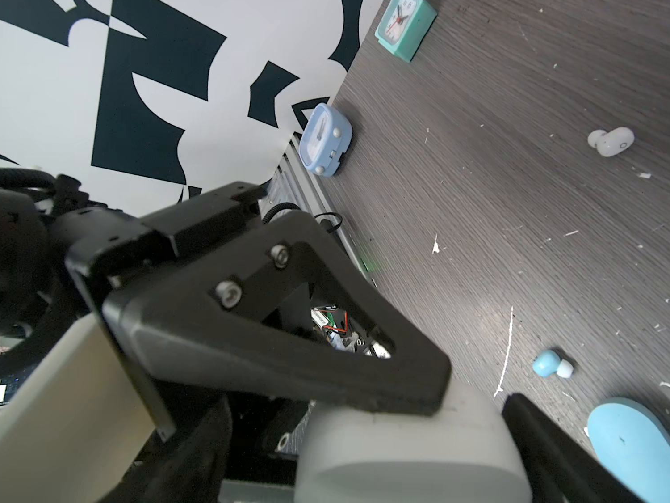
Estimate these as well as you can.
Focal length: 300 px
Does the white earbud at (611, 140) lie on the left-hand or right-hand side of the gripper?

Right.

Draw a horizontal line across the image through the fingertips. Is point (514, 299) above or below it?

Above.

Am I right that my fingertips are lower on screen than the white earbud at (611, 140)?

Yep.

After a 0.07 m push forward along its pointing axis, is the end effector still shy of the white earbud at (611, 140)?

Yep.

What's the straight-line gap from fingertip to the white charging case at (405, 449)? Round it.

0.03 m.

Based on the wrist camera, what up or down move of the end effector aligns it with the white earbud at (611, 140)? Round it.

Up 0.05 m.

